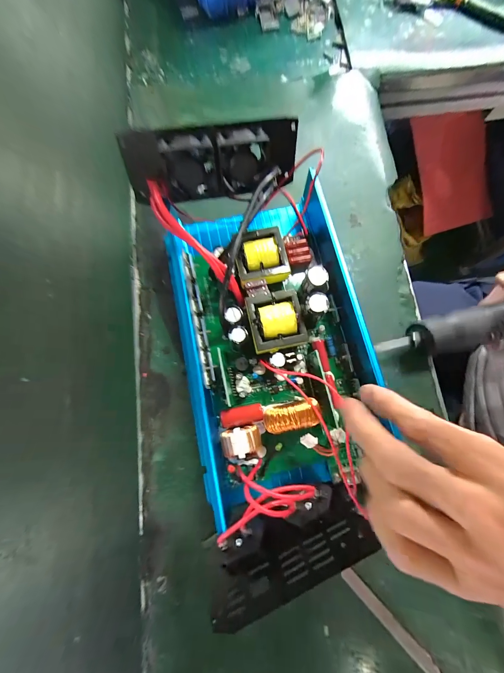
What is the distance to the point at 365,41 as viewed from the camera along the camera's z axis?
12.78 inches

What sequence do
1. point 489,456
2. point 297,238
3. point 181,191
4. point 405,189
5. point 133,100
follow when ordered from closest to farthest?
point 489,456 → point 181,191 → point 297,238 → point 133,100 → point 405,189

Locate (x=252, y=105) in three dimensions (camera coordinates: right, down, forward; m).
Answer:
(0.000, -0.290, 0.320)

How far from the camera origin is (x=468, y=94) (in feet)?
1.174

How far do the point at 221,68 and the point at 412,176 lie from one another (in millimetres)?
800

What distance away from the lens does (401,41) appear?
0.331 metres

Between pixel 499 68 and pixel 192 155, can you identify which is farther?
pixel 499 68

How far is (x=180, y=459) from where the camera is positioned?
0.224 meters

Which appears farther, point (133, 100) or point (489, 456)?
point (133, 100)

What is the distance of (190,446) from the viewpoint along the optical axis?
0.227 m

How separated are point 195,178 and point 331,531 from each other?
296mm

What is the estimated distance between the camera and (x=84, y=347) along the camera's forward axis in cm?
104.6

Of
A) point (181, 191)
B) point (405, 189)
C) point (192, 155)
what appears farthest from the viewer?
point (405, 189)

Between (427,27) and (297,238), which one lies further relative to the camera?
(427,27)

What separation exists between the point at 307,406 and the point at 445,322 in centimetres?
15.0

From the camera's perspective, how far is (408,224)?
977 mm

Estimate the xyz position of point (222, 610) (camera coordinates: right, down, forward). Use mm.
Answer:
(-21, 191, 178)

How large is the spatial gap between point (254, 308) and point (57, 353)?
0.981 metres

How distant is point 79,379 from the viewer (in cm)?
82.2

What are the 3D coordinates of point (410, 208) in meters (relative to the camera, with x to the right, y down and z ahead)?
(0.577, -0.468, 0.928)

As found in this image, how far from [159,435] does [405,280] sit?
0.287 metres

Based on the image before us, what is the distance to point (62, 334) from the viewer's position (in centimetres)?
96.1

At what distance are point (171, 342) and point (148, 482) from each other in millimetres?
125
